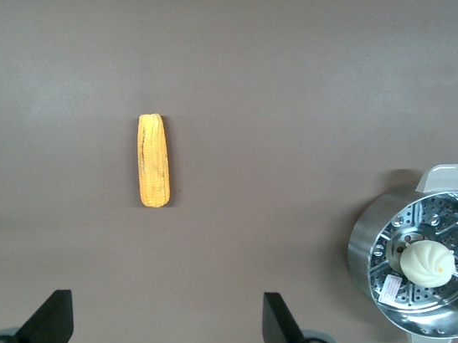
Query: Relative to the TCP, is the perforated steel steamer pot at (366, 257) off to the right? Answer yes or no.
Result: Yes.
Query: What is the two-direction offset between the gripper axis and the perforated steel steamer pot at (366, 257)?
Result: 28.5 centimetres to the right, 9.6 centimetres down.
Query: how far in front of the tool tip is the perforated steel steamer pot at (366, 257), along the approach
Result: 32.6 centimetres.
